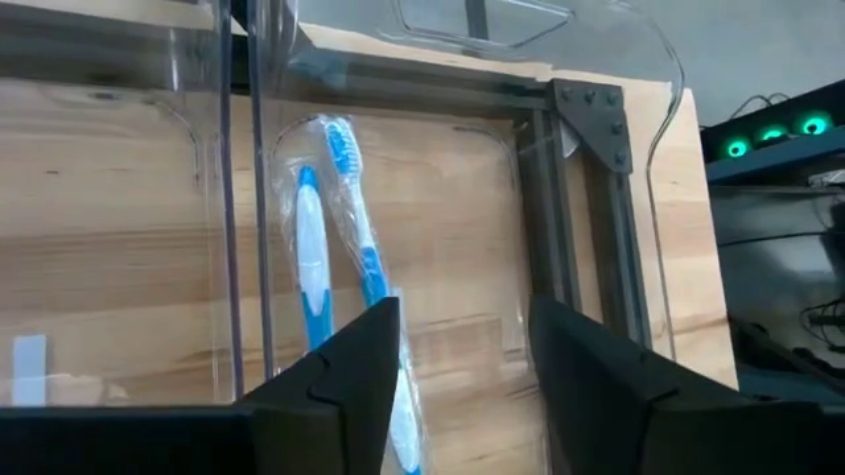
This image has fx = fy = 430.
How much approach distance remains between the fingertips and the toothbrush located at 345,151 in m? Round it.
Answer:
0.11m
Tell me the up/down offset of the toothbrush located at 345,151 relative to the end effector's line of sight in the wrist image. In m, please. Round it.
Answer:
0.02m up
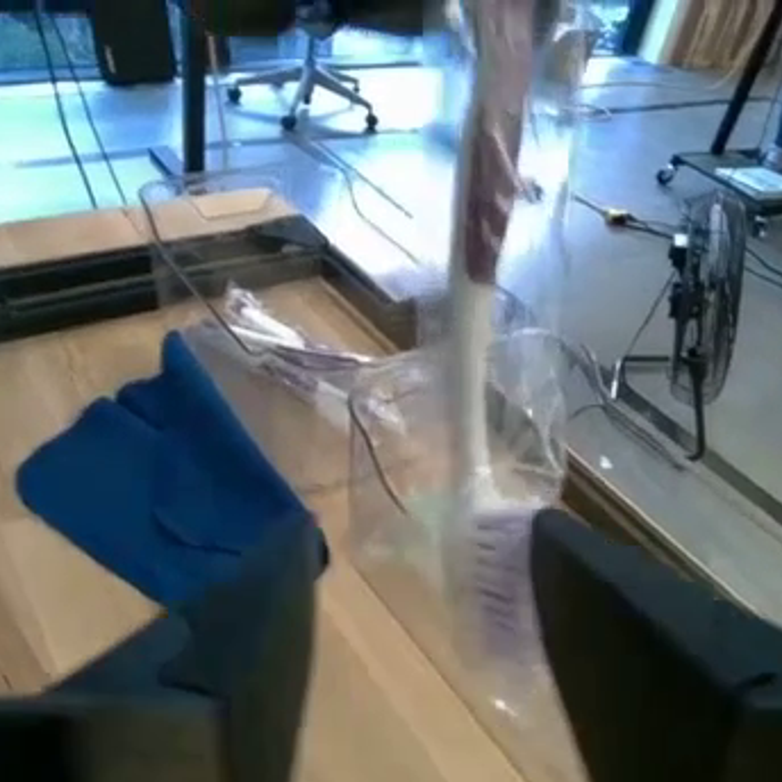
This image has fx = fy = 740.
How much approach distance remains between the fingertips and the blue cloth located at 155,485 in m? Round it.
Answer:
0.31m
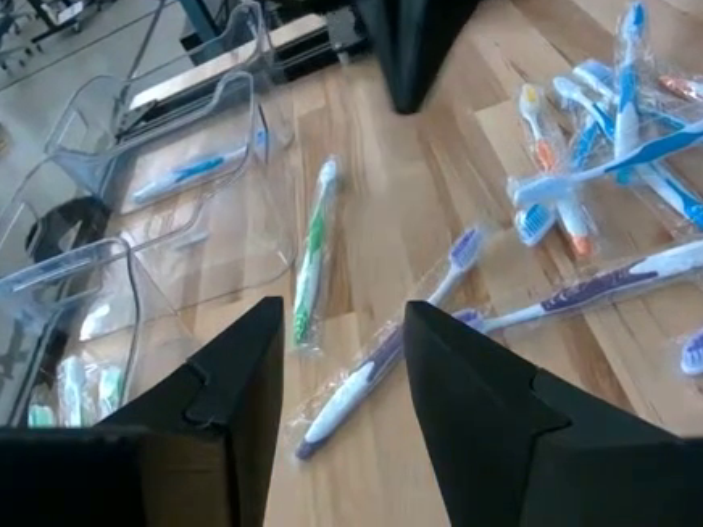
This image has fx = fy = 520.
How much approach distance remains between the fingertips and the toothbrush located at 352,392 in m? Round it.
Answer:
0.17m
